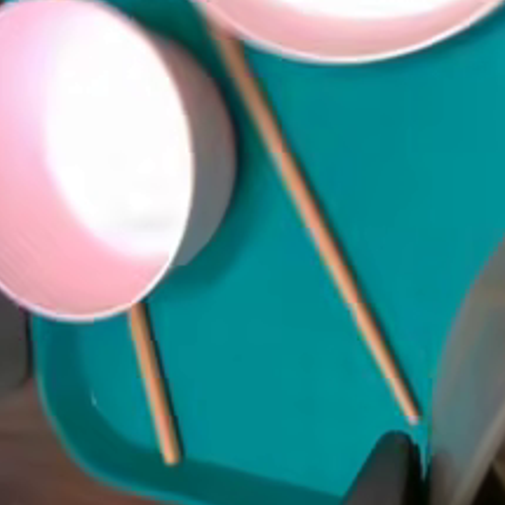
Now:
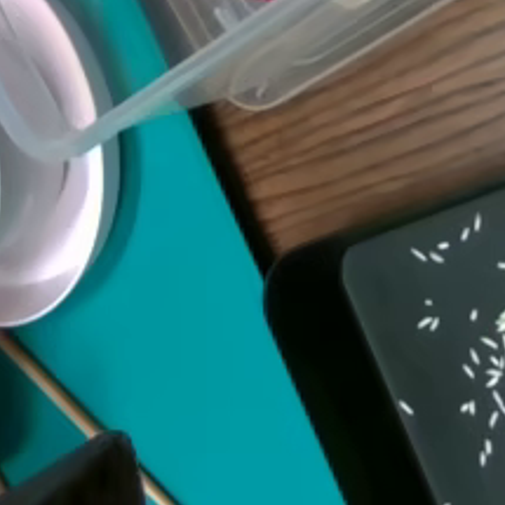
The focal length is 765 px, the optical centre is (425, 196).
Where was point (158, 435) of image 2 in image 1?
[416, 275]
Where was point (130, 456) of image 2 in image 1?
on the gripper
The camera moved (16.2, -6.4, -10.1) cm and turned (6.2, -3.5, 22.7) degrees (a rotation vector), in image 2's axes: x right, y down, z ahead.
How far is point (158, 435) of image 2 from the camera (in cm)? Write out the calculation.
Same point in image 1: (416, 275)
Lens distortion: small
Without the rotation = (416, 275) rotated by (-6.2, 3.5, -22.7) degrees = (510, 346)
Parallax in x = 510 − 158 = 352 px
Pixels from centre = 510 − 425 = 85 px
Depth = (focal length × move right − pixels from centre × move ahead) ÷ parallax = (765 × 16.2 − 85 × (-10.1)) ÷ 352 = (12393 − (-858.5)) ÷ 352 = 13251.5 ÷ 352 = 37.6 cm
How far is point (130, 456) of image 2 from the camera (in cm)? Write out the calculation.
Same point in image 1: it moves with the camera, so can't triangulate
Depth by eye ≈ 9.4 cm
